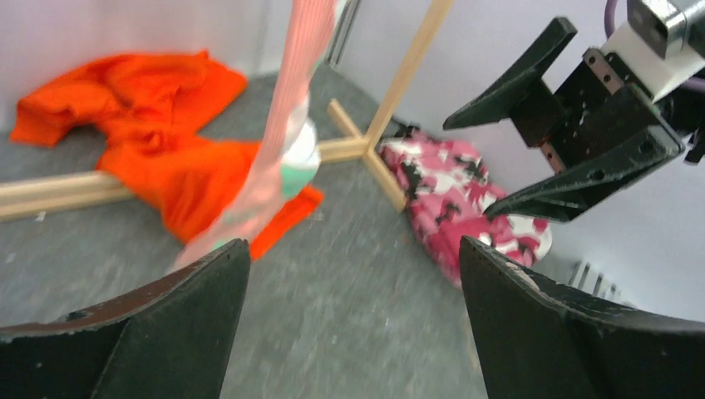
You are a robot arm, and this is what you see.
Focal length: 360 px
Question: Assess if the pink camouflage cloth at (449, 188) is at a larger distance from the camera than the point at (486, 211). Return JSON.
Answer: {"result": true}

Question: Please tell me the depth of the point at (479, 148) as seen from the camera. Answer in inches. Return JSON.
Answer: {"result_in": 30.0}

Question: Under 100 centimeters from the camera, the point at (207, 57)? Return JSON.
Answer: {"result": true}

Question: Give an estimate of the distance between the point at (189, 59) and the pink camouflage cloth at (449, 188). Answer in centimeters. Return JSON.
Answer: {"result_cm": 49.1}

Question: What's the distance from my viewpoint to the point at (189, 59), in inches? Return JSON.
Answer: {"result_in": 23.4}

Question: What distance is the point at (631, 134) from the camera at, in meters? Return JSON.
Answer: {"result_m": 0.251}

